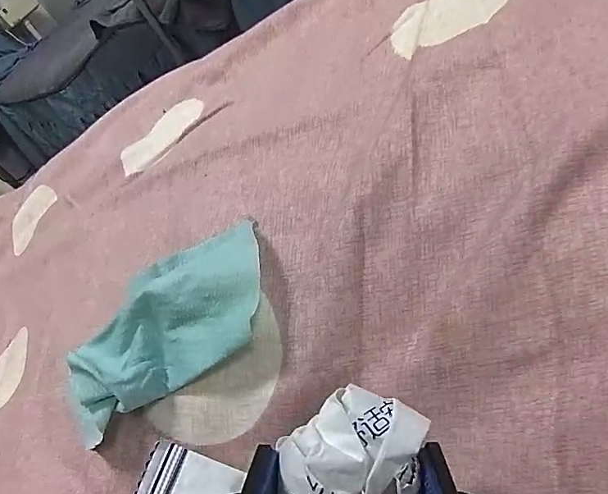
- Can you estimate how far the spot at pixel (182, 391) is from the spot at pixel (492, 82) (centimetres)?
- Around 16.9 cm.
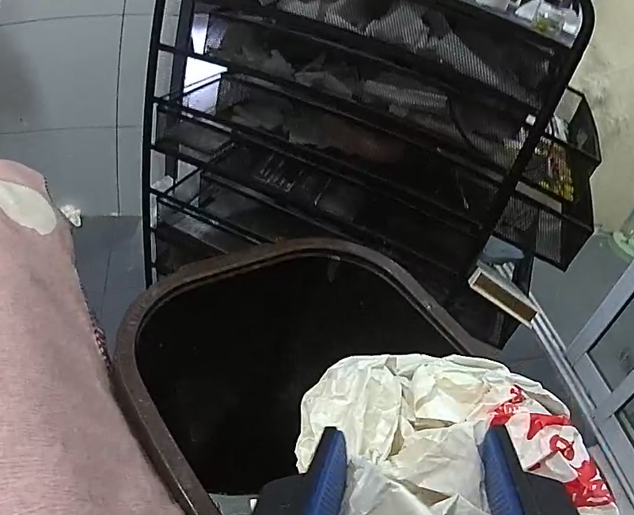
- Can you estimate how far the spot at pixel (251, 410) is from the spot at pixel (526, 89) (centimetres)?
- Around 41.0 cm.
